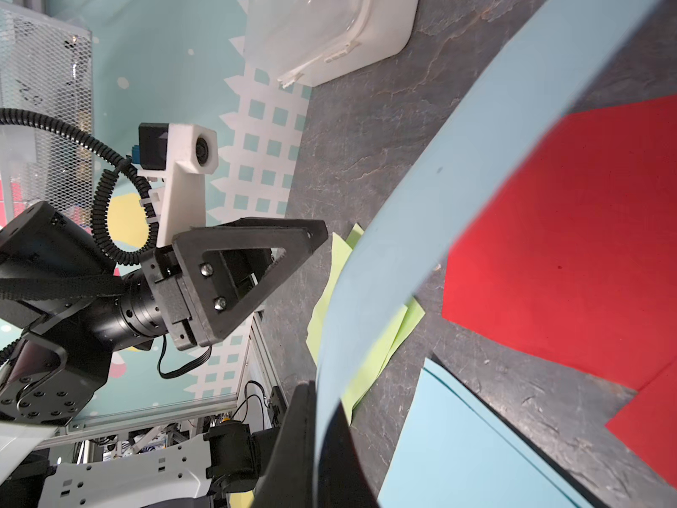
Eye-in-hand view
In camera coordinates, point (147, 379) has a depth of 67.1 cm.
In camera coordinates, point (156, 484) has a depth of 36.5 cm.
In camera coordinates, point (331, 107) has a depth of 46.3 cm.
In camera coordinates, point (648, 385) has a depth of 17.1 cm.
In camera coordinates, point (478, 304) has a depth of 24.7 cm.
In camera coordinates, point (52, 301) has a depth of 18.8 cm.
